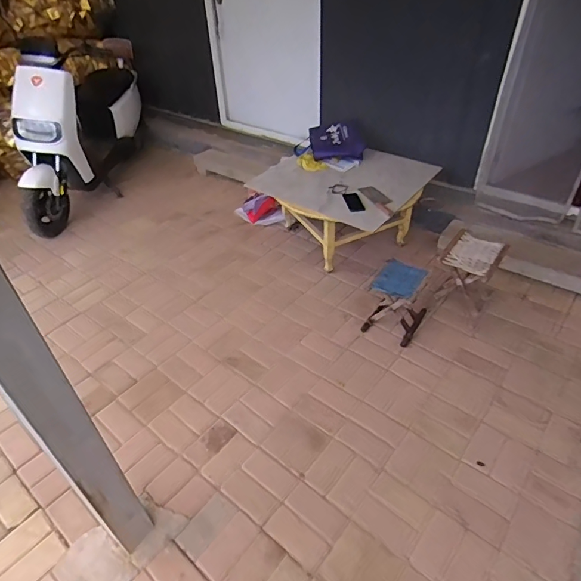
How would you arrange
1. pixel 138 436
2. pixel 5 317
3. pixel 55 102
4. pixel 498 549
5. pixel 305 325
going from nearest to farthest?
pixel 5 317
pixel 498 549
pixel 138 436
pixel 305 325
pixel 55 102

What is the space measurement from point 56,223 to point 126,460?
151.7 cm

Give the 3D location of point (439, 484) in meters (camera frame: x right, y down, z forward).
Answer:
(0.482, 0.625, 1.363)

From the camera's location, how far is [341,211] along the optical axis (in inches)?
75.41

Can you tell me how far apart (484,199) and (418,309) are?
2.393 feet

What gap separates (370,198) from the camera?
1946mm

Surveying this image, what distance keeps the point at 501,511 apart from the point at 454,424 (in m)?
0.305

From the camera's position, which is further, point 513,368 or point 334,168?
point 334,168

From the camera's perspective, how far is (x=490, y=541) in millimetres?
1234

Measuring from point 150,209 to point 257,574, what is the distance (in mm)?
2081

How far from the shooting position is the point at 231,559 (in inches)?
47.70

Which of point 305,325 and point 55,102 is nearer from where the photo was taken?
point 305,325

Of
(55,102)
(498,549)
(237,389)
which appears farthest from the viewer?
(55,102)

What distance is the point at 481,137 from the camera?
208.4 centimetres

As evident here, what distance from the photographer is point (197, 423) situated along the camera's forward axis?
1544mm

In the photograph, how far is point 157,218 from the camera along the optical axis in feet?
8.237

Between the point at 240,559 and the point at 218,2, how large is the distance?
8.929ft

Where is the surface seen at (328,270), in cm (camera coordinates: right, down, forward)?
(19.2, -10.0, 211.1)

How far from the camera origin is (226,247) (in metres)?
2.298

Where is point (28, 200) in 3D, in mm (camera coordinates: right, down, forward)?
(-1370, -473, 2211)

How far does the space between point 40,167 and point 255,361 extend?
1.525m

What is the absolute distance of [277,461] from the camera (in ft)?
4.710

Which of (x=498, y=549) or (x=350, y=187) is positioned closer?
(x=498, y=549)
